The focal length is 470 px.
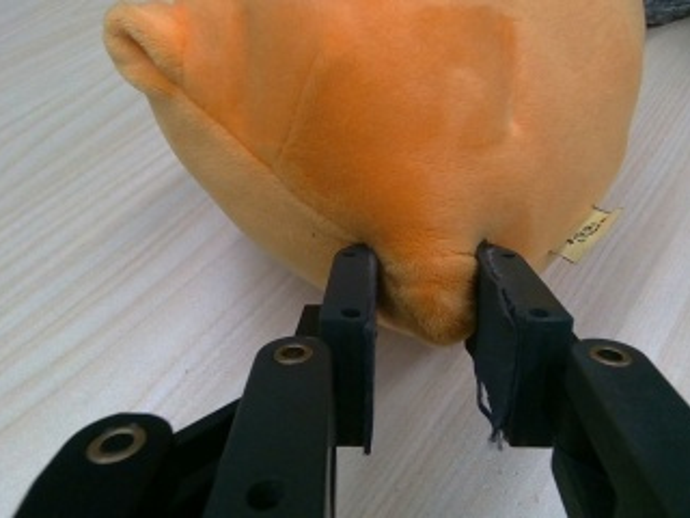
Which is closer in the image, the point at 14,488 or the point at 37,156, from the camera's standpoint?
the point at 14,488

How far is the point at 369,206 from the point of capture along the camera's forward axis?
94 millimetres

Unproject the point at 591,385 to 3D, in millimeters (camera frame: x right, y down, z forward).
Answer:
(33, 17, 59)

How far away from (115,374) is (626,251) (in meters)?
0.18

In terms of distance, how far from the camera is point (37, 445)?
0.476 feet

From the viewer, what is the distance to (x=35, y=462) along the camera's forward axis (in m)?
0.14

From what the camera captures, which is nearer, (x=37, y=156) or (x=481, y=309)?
(x=481, y=309)

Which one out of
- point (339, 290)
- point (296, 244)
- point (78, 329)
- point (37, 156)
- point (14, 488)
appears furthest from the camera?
point (37, 156)

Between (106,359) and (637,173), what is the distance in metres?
0.21

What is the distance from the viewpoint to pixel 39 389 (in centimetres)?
15.4

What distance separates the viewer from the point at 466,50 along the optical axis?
0.10 m

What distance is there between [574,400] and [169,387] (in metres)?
0.13

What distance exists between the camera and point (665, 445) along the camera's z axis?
48mm

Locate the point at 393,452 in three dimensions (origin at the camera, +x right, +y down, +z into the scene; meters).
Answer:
(0.015, 0.057, 0.137)

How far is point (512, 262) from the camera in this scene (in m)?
0.09

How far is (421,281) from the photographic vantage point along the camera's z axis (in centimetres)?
9.2

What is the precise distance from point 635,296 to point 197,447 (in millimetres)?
155

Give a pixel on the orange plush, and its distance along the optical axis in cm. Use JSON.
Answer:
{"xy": [380, 130], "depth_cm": 10.2}
